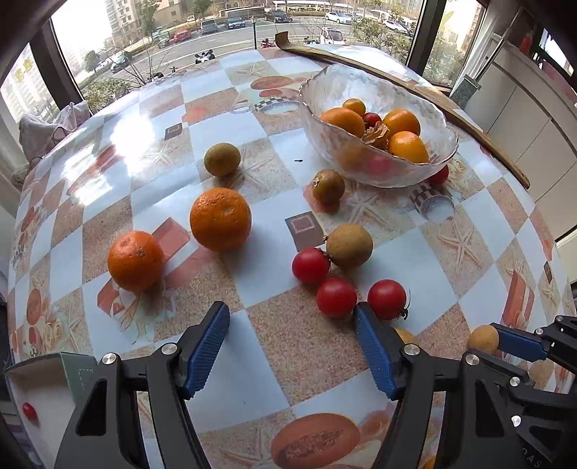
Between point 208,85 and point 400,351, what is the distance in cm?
33.2

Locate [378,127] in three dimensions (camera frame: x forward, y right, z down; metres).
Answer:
(0.149, 0.070, -0.095)

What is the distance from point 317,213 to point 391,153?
0.250ft

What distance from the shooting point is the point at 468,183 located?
0.547 feet

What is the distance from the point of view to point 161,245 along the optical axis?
0.452ft

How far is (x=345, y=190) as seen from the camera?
0.16m

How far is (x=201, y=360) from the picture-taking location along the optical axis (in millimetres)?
73

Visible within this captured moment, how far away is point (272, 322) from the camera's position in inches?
4.75

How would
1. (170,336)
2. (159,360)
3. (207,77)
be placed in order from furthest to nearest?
(207,77) > (170,336) > (159,360)

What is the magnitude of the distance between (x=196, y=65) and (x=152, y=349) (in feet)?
1.24

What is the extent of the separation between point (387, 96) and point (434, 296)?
0.18m

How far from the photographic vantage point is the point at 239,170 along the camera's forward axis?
0.535ft

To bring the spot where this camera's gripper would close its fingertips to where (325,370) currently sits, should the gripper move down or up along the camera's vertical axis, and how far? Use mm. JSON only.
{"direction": "down", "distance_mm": 34}

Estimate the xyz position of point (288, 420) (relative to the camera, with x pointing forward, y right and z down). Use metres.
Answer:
(0.097, -0.001, 0.098)

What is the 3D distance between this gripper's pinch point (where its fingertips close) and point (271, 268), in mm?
25

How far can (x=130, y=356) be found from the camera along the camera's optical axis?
4.20 inches

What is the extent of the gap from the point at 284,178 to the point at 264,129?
0.06 m

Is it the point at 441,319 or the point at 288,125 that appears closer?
the point at 441,319

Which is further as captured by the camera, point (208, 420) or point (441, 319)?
point (441, 319)

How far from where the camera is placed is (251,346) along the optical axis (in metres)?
0.12

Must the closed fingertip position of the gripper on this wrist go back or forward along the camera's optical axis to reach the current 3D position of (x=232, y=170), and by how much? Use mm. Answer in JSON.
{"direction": "forward", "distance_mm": 25}

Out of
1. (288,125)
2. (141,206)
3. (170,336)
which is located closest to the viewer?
(170,336)

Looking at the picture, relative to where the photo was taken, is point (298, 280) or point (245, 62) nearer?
point (298, 280)

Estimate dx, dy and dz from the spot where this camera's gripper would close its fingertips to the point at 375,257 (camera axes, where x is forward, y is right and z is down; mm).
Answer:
(6, 55, -28)

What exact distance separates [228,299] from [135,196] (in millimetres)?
125

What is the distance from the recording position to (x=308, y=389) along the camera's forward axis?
105 millimetres

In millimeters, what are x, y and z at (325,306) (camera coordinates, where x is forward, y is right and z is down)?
(111, 18, 31)
